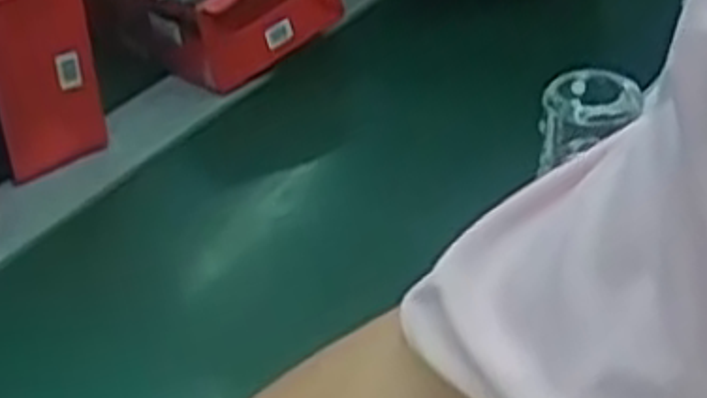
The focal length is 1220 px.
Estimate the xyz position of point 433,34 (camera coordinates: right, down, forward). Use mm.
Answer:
(81, -168, 1263)

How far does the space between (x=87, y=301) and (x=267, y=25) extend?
29.4 cm

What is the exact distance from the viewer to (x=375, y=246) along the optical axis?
4.489 ft

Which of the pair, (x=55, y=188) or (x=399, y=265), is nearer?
(x=55, y=188)

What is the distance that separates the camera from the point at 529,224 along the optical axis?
402 mm

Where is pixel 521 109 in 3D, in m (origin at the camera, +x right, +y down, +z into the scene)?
(0.189, -0.100, 1.399)

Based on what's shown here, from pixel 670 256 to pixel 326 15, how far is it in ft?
2.873

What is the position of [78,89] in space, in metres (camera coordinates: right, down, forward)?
(-0.224, -0.089, 0.987)

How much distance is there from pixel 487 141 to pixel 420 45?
0.179 metres

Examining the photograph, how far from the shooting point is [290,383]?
43.2cm

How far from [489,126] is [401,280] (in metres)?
0.207

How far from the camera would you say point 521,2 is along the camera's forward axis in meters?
1.291

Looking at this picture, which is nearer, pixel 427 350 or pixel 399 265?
pixel 427 350

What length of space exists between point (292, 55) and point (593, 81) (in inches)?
19.48

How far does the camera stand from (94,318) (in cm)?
106.3

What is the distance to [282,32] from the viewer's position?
1119 mm

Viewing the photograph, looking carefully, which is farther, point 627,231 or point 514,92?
point 514,92

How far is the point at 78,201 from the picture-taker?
3.085 feet

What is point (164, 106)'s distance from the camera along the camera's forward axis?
3.435ft

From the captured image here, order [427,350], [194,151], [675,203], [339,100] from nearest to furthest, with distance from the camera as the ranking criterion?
[675,203], [427,350], [194,151], [339,100]

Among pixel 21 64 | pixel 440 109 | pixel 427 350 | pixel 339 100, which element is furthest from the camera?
pixel 440 109

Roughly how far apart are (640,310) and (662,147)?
4.5cm

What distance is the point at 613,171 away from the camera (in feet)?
1.216
